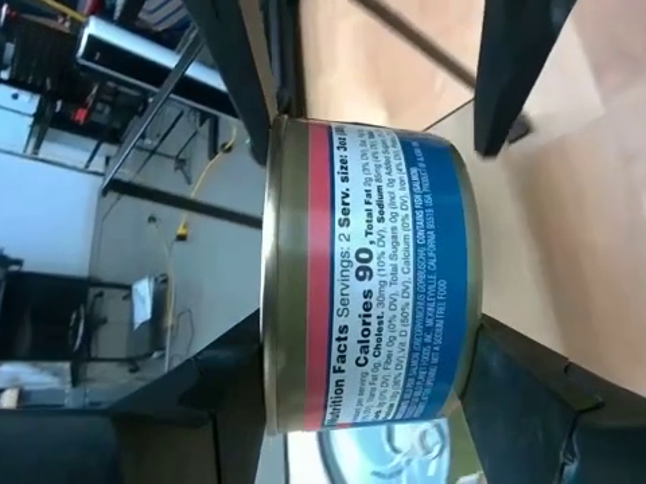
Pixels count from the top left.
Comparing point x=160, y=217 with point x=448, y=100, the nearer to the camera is point x=448, y=100.
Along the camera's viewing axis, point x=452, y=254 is 8 centimeters out.
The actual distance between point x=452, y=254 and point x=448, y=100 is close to 25 centimeters.
